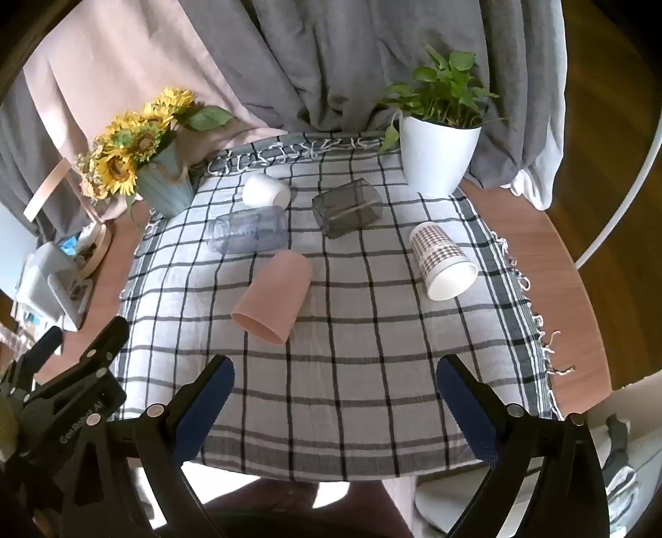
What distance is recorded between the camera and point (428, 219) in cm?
40.3

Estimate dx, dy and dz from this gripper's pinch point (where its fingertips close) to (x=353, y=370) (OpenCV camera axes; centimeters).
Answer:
(2.1, 6.6, 16.4)

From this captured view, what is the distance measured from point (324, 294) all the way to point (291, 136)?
39.8cm

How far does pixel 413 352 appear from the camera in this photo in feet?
0.972

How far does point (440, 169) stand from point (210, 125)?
44.4cm

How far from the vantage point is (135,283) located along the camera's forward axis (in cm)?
40.1

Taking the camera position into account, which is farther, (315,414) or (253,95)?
(253,95)

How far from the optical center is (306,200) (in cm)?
45.2

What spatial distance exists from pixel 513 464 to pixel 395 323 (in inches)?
10.95

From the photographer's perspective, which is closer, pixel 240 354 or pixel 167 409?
pixel 167 409

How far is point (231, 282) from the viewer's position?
37.6 cm

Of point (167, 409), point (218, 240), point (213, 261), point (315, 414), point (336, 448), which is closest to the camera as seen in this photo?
point (167, 409)

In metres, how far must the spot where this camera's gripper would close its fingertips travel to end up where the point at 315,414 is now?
0.183

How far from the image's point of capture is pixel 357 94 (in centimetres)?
38.4

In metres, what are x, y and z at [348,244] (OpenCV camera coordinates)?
(0.021, -0.062, 0.392)

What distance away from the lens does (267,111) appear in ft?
1.656

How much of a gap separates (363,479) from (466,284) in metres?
0.278

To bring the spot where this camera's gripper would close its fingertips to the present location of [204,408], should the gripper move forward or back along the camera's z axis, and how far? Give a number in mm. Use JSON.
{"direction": "back", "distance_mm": 50}

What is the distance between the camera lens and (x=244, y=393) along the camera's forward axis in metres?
0.288

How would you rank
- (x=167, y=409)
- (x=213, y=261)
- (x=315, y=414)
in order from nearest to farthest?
1. (x=167, y=409)
2. (x=315, y=414)
3. (x=213, y=261)

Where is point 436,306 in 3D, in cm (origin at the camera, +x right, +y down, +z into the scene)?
(13.6, 3.0, 32.3)

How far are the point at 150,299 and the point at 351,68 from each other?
1.802ft

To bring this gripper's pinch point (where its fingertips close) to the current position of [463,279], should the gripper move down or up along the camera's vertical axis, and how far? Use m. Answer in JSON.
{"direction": "up", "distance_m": 0.042}

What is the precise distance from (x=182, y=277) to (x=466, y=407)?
0.450 m

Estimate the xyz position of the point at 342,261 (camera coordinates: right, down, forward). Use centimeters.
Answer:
(1.2, -3.4, 37.6)

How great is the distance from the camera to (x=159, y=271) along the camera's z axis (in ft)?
1.333
